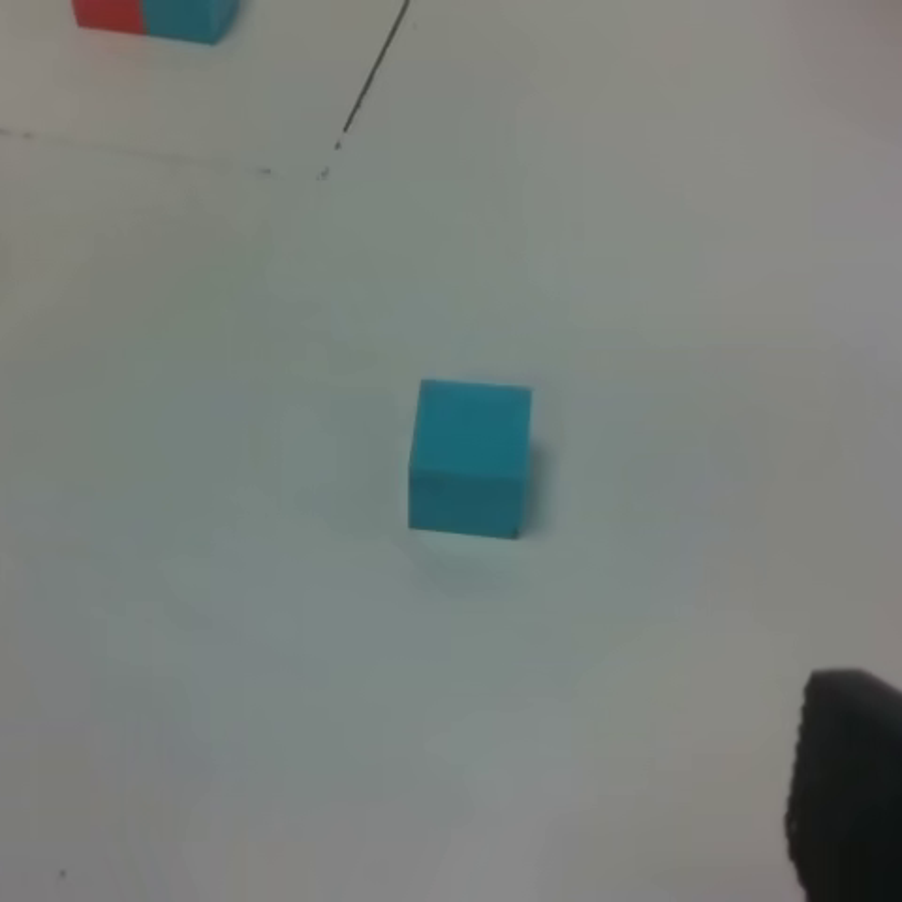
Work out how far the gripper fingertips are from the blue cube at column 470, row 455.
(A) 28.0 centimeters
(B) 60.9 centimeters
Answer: A
